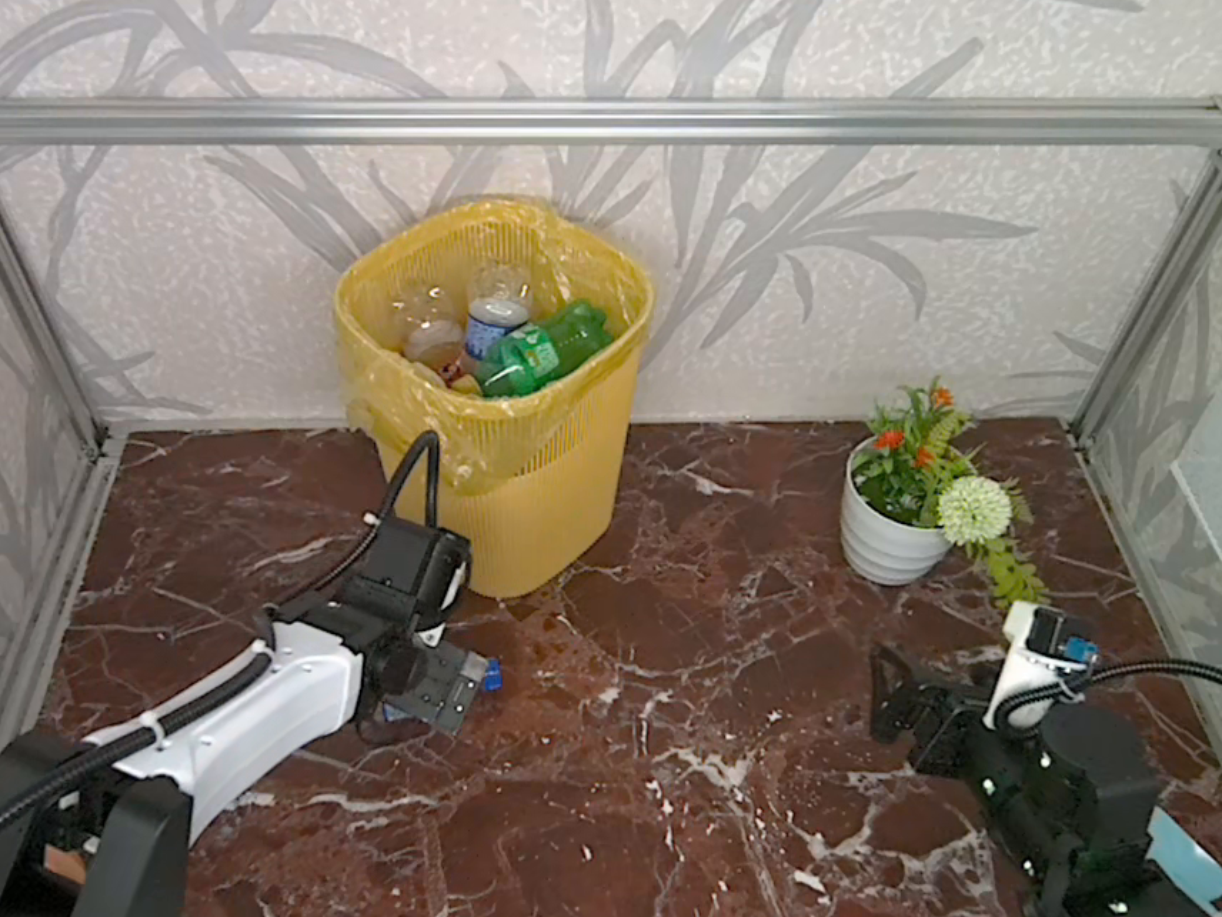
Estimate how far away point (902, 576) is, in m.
1.072
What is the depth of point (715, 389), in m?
1.236
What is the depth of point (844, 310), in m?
1.155
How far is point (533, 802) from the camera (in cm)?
94.1
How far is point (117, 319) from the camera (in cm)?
115.0
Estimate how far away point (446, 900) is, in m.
0.884
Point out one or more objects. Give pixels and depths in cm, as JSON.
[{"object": "artificial green flowering plant", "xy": [918, 469], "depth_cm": 99.1}, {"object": "white flower pot", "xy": [891, 550], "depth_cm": 102.9}]
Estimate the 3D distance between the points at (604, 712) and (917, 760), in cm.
32.6
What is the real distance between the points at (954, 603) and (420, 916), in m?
0.613
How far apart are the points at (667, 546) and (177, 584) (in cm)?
51.6
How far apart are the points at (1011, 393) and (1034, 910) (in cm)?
76.8
